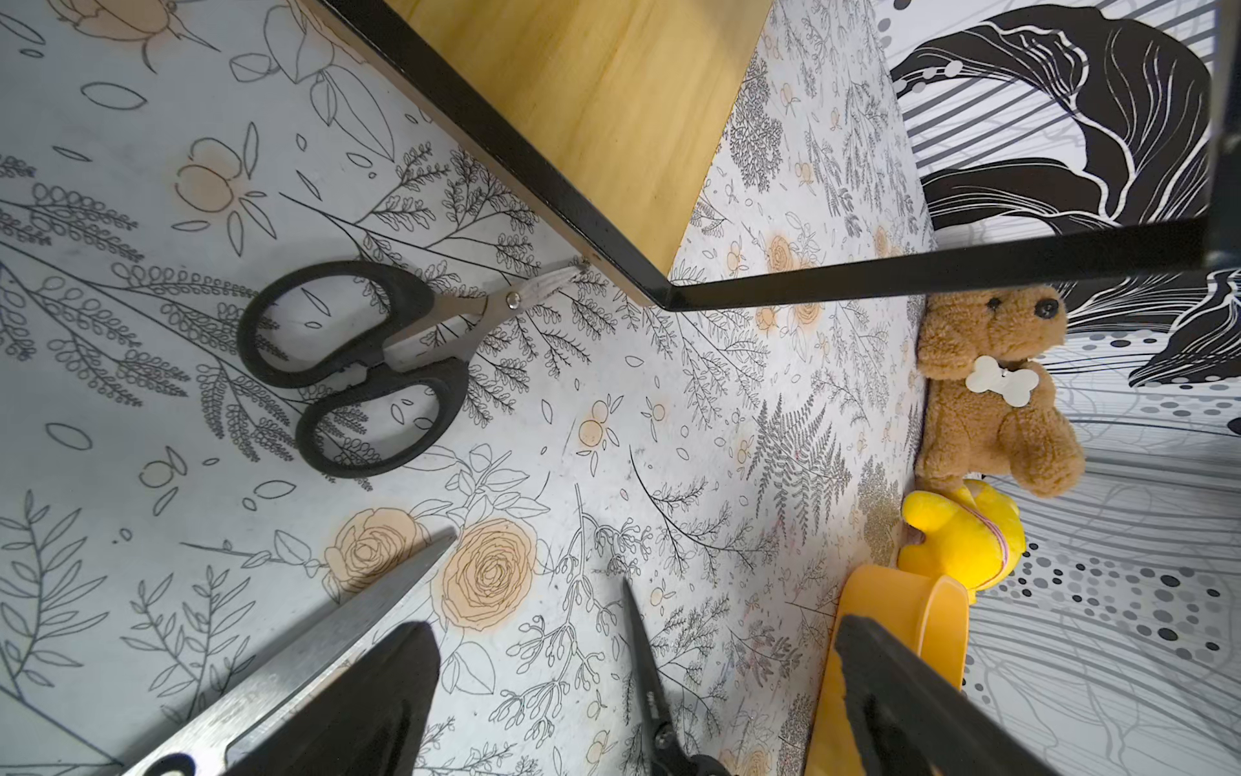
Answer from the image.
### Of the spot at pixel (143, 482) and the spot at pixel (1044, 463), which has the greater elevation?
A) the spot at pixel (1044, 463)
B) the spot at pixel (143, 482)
A

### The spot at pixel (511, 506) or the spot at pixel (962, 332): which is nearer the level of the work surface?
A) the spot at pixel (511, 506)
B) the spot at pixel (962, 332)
A

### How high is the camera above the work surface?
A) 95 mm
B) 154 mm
B

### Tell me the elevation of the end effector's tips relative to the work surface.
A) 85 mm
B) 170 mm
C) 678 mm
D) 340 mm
A

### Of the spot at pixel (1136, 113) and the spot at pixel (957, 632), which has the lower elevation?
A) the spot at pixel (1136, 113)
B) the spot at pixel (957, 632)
B

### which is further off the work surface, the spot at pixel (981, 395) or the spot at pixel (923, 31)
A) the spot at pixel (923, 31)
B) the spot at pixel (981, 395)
B

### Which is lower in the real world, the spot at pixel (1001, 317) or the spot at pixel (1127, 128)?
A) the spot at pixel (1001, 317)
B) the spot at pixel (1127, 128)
A

